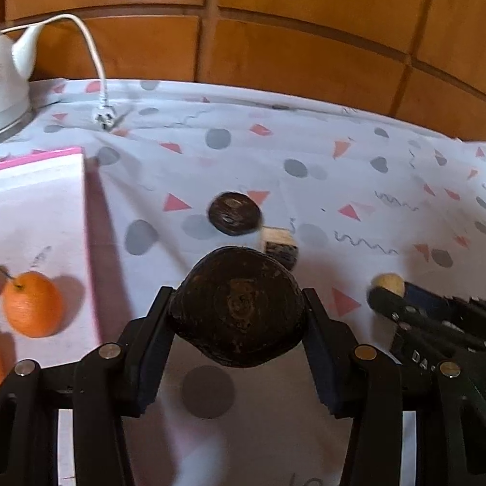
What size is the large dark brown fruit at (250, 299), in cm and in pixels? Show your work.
Actual span ≈ 4.4 cm
Endpoints: (207, 356), (278, 262)
Span in pixels = √((278 - 207)² + (356 - 262)²) = 118 px
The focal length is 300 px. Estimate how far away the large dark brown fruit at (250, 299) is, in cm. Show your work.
Distance from the camera = focal length · actual span / span in pixels = 300 · 4.4 / 118 = 11.2 cm
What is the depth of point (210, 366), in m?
0.159
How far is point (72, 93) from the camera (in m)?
0.398
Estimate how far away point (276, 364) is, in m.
0.167
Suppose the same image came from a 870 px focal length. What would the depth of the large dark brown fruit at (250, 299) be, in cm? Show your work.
Distance from the camera = focal length · actual span / span in pixels = 870 · 4.4 / 118 = 32.4 cm
